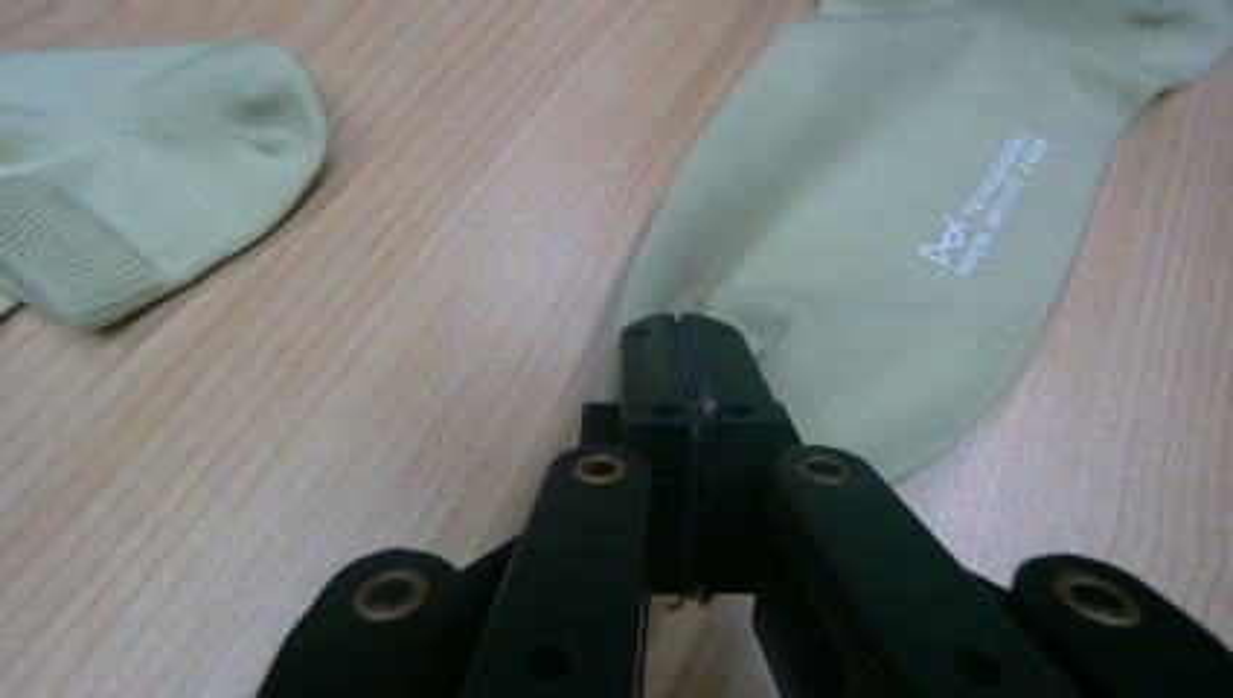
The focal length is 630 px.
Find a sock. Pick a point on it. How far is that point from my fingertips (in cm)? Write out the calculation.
Where the fingertips would meet: at (673, 385), depth ≈ 11.2 cm
Sock: at (868, 228), depth ≈ 12.2 cm
Forward = object depth - fingertip depth = 12.2 - 11.2 = 1.0 cm
Right of the fingertips ≈ 3.9 cm
Down from the fingertips ≈ -3.0 cm
Straight-line distance = √(forward² + right² + down²) = √(1.0² + 3.9² + (-3.0)²) = 5.0 cm
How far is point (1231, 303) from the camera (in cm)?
11.9
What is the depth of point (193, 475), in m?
0.112
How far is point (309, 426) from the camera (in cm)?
11.5
